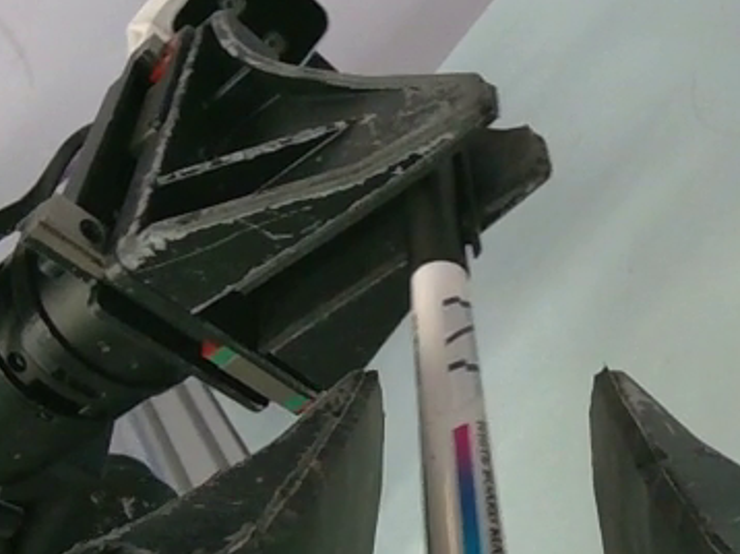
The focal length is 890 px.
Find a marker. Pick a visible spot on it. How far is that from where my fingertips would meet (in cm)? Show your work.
Where the fingertips would meet: pixel (487, 391), depth ~ 14.9 cm
Marker: pixel (455, 379), depth ~ 13.6 cm
Ahead = object depth - fingertip depth = 13.6 - 14.9 = -1.3 cm
Right of the fingertips ~ -0.5 cm
Down from the fingertips ~ -0.3 cm
Total distance = sqrt(ahead**2 + right**2 + down**2) = sqrt((-1.3)**2 + (-0.5)**2 + (-0.3)**2) = 1.4 cm
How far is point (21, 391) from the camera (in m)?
0.241
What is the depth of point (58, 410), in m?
0.246
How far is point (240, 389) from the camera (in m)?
0.211
